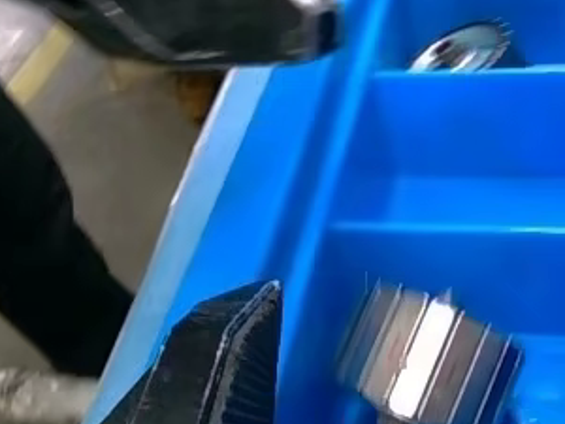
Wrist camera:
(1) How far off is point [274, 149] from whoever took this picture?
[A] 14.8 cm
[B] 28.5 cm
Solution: [A] 14.8 cm
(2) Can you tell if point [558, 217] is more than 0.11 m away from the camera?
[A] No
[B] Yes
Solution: [B] Yes
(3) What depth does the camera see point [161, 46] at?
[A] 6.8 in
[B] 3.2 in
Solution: [B] 3.2 in
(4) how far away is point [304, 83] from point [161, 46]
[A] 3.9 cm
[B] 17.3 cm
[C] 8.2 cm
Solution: [C] 8.2 cm
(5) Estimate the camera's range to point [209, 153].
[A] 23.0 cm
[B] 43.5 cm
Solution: [A] 23.0 cm
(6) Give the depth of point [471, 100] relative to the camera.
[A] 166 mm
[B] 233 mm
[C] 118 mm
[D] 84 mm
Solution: [A] 166 mm
